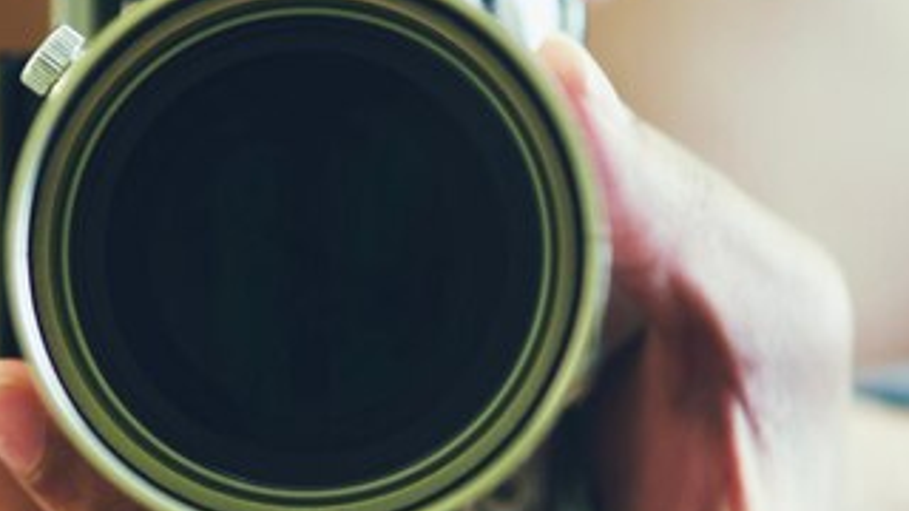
Straight-line distance, the vintage film camera at pixel (328, 231) to the green lens ring at pixel (472, 69)?
=> 33 mm
What's the range from the camera to the green lens ring at pixel (472, 69)?
=> Roughly 287 mm.
For a two-finger grasp, how wide is the lens glass at pixel (302, 251)?
=> Roughly 51 mm.
The lens glass at pixel (302, 251) is how far from the camera?
=> Roughly 312 mm.
Set the gripper width for the green lens ring at pixel (472, 69): how wide is it?
=> It's about 61 mm across.
